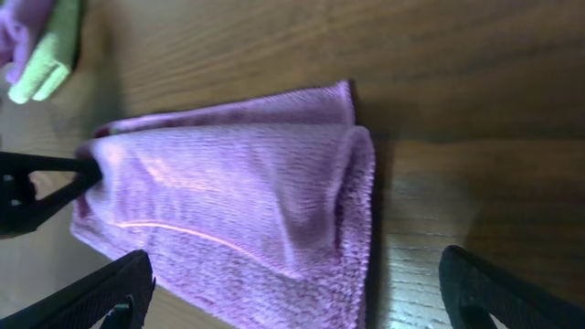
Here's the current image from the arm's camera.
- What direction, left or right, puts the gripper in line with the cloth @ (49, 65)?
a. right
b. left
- b
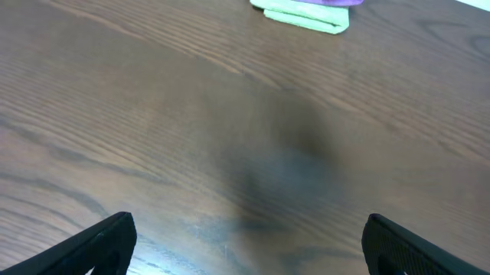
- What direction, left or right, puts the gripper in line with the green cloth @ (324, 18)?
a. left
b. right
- b
